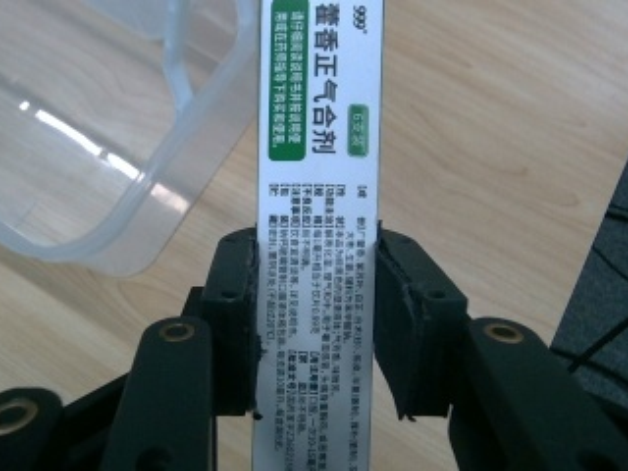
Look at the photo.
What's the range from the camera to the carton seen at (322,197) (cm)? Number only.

10

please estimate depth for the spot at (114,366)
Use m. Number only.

0.26

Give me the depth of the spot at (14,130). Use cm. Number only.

29

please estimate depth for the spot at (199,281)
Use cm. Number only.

28

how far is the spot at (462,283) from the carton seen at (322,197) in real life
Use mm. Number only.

233

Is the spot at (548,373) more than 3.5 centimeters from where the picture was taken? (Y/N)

Y

